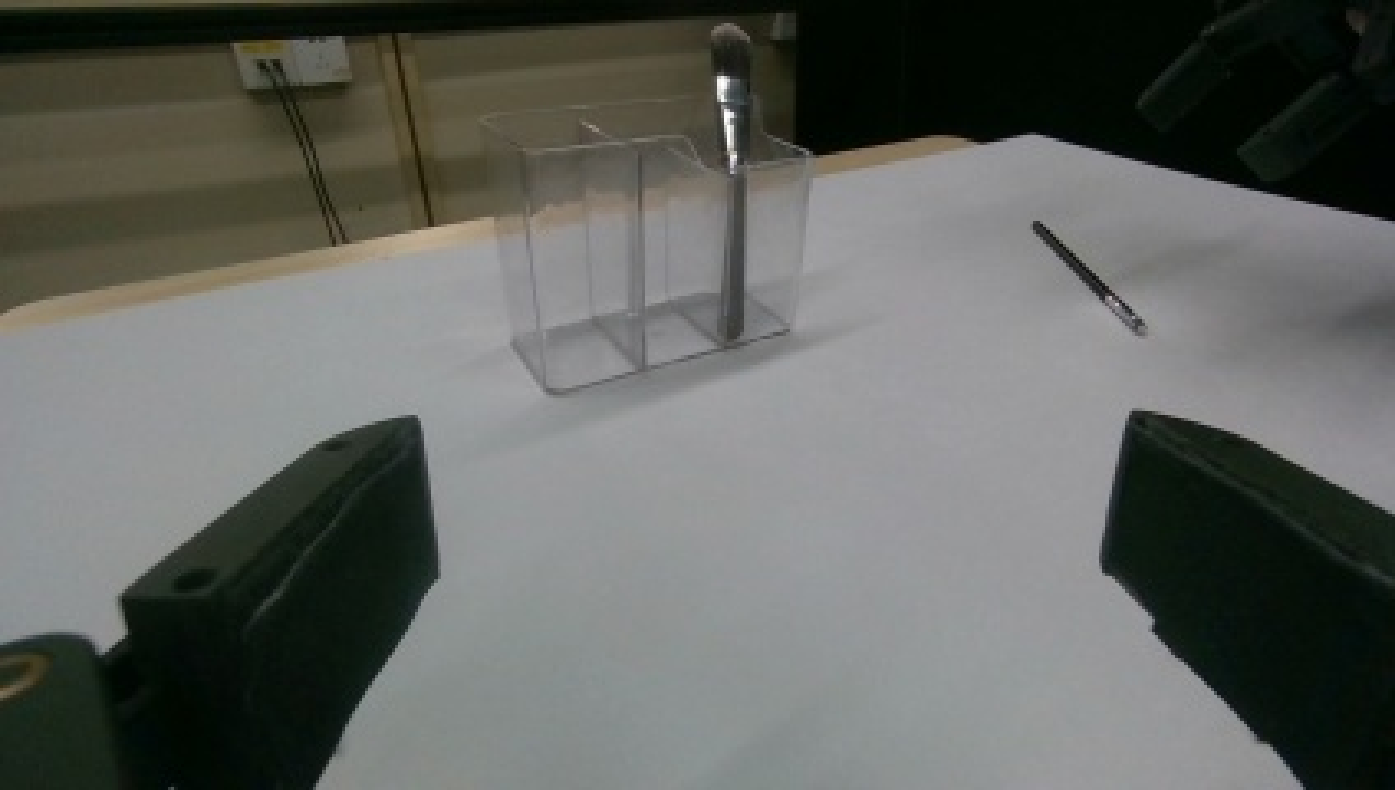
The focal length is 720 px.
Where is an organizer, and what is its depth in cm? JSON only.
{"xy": [607, 176], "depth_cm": 25.9}
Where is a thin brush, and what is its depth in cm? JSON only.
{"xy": [728, 37], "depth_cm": 32.1}
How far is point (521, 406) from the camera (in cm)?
29.2
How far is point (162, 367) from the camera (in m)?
0.311
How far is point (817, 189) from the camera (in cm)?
53.5
